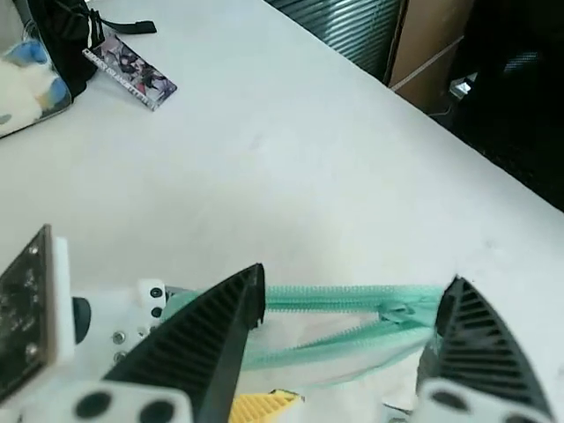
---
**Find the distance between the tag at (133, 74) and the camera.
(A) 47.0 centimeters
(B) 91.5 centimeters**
A

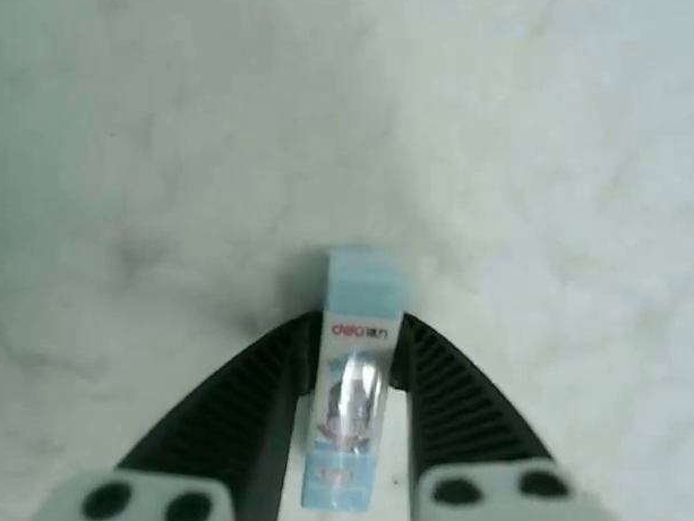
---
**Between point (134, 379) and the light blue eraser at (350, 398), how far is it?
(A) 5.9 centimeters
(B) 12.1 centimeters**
A

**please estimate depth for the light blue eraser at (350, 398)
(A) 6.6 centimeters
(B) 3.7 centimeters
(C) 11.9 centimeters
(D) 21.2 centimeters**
C

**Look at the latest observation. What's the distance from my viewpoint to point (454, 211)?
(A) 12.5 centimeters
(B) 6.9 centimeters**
A

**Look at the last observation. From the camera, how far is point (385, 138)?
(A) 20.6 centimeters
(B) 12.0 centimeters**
B

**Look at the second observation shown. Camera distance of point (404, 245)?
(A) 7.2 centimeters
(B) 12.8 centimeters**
B

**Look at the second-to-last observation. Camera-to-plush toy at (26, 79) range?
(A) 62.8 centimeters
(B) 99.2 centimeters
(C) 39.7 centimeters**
C

